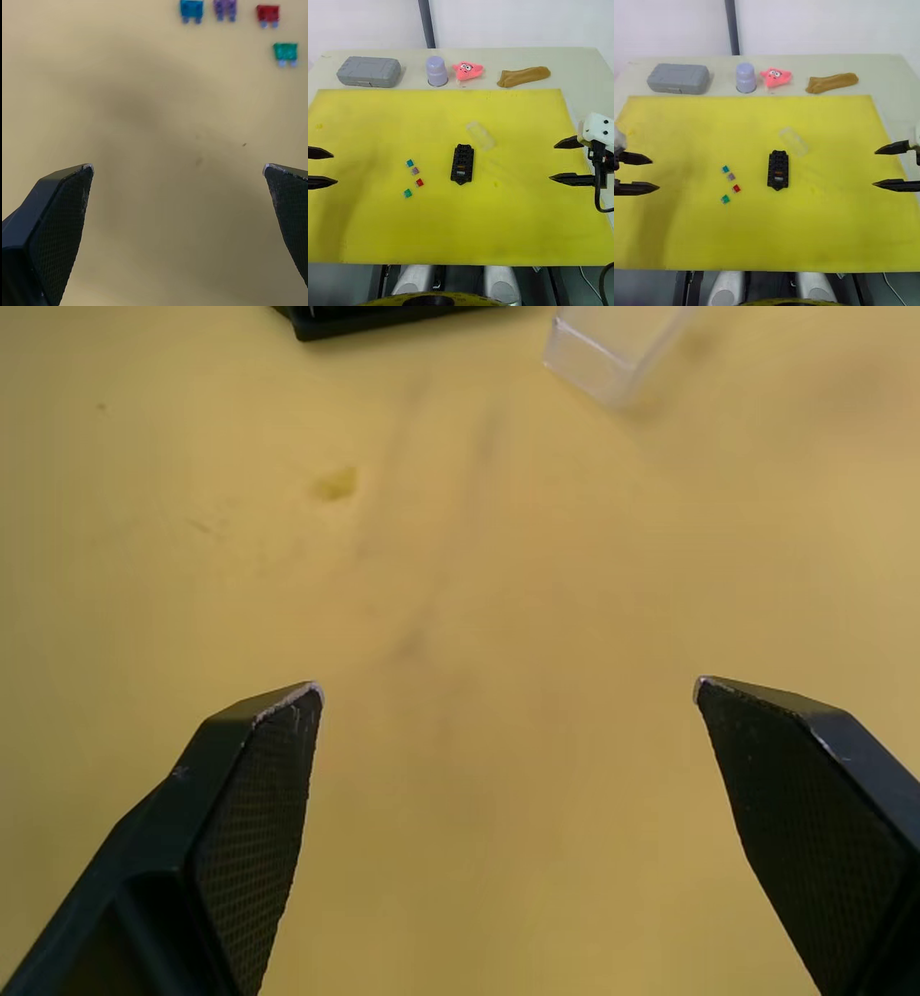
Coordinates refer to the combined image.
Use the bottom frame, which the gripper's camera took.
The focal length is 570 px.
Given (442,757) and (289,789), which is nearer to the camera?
(289,789)

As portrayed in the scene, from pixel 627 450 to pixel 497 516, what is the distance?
5.5 cm

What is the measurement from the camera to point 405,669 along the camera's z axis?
0.586ft

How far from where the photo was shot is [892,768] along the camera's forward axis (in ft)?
0.213

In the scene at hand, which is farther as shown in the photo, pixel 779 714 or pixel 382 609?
pixel 382 609

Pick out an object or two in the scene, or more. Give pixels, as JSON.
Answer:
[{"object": "clear cover", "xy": [615, 345]}]

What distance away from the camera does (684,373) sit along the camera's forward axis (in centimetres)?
21.1

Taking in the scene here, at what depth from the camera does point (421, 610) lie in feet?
0.607

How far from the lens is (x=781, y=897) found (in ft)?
0.255

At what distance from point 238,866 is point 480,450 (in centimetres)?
16.8

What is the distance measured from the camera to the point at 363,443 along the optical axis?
0.200 meters

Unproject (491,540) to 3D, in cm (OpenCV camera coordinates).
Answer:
(1.0, -3.7, 19.2)

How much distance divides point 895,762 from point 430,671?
0.421 ft

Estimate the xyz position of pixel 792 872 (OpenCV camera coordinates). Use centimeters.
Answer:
(4.4, 3.0, 7.5)

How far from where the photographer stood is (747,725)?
0.287ft

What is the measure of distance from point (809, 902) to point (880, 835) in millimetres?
18

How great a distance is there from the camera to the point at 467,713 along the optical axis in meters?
0.172

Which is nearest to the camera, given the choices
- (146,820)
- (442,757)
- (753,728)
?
(146,820)
